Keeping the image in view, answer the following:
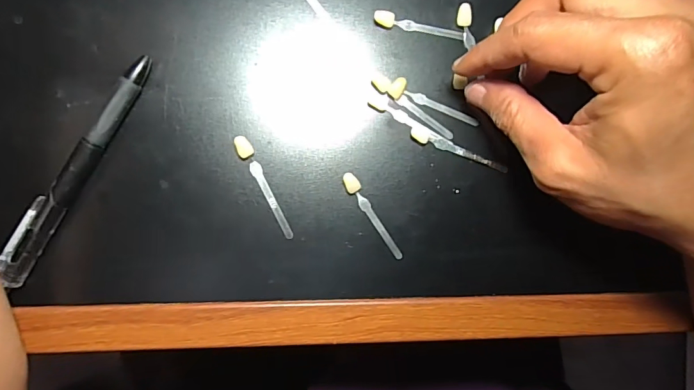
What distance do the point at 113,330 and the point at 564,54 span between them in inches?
9.95

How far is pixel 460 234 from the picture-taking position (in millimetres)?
246

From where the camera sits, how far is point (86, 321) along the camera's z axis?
224 millimetres

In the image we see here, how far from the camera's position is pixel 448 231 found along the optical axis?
0.24 meters

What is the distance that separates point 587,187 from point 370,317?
0.420 ft

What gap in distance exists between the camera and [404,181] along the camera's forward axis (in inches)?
9.48

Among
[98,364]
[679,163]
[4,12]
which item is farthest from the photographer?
[98,364]

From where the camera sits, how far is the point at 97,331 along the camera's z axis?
8.85 inches

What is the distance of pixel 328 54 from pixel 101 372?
117.5 centimetres

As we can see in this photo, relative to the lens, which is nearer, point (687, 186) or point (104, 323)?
point (687, 186)

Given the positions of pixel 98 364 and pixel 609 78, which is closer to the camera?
pixel 609 78

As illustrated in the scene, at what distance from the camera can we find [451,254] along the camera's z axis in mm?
246

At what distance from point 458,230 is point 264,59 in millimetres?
146

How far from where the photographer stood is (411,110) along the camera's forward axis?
0.24m

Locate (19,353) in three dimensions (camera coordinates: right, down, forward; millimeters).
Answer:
(-161, 78, 207)

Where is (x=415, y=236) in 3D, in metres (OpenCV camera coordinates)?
(0.039, 0.024, 0.243)

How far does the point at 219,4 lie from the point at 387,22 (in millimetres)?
92

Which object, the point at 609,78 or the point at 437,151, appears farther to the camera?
the point at 437,151

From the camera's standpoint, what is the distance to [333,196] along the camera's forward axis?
0.24m

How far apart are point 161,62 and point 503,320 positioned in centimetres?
23.9

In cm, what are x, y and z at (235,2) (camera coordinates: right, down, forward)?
(-6.1, -10.5, 22.9)

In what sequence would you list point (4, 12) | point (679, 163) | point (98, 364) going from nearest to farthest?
point (679, 163)
point (4, 12)
point (98, 364)

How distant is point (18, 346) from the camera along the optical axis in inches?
8.11
